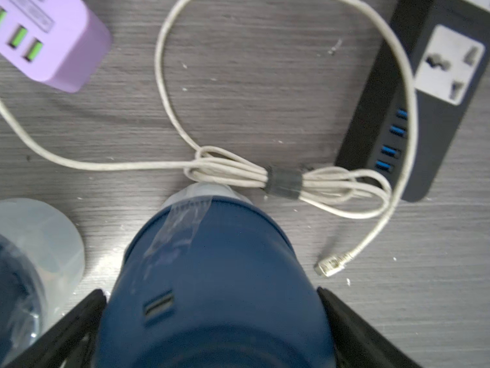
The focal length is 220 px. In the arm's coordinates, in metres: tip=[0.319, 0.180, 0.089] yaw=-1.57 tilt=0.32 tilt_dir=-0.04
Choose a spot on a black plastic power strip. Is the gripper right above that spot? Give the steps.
Black plastic power strip: pixel (430, 6)
Going straight down, the gripper lands at: (213, 229)
Offset right in the picture ≈ 0.124 m
Offset up in the picture ≈ 0.136 m
Picture right, in the arm's axes = (cos(yaw), sin(yaw)) = (cos(-1.57), sin(-1.57)) = (0.001, -1.000)
Picture up, in the arm's axes = (-sin(yaw), cos(yaw)) = (1.000, 0.001)
Move = offset right · picture right + offset up · picture up = 0.124 · (0.001, -1.000) + 0.136 · (1.000, 0.001) = (0.136, -0.124) m
Goal = tip + move = (0.319, 0.180) + (0.136, -0.124) = (0.455, 0.056) m
Length of the move = √(0.136² + (-0.124)²) = 0.184 m
Lined up (within 0.02 m)? 0.184 ≥ 0.02, so no
